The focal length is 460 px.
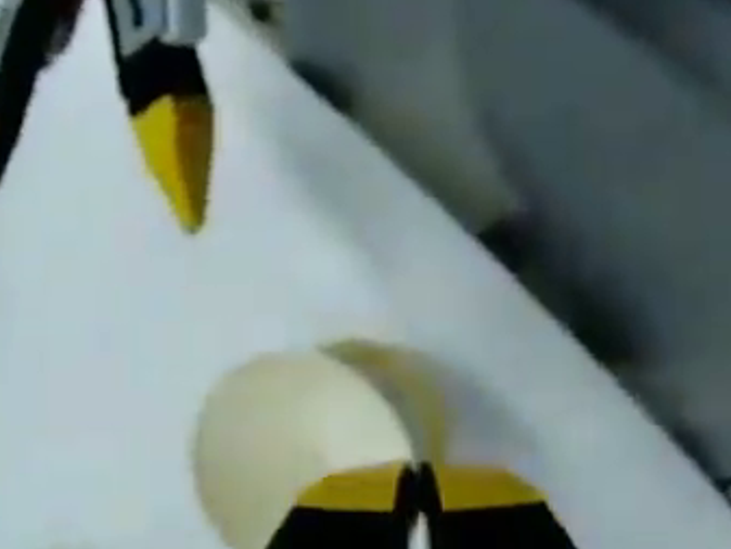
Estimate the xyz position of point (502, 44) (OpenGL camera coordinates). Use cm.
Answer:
(6.1, 10.6, -18.7)

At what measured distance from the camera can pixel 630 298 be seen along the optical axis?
207mm

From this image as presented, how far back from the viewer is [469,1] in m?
0.184

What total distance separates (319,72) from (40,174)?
0.313m

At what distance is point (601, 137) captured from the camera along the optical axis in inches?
6.85

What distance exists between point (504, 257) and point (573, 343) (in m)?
0.066

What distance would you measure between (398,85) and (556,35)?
0.113 m

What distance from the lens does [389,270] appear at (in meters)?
0.269

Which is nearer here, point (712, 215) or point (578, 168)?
point (712, 215)

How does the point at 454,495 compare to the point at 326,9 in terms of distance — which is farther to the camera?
the point at 326,9

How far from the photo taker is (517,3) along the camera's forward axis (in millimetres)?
167

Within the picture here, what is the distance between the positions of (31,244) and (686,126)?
0.508 m

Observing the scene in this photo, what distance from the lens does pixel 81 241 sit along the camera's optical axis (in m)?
0.344

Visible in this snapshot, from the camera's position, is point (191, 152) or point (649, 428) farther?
point (649, 428)

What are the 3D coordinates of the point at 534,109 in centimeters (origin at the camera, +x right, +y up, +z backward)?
(7.8, 7.7, -19.5)

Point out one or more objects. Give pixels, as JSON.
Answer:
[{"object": "cup", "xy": [304, 443]}]

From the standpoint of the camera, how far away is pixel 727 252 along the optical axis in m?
0.147

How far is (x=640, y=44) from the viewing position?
0.134 m
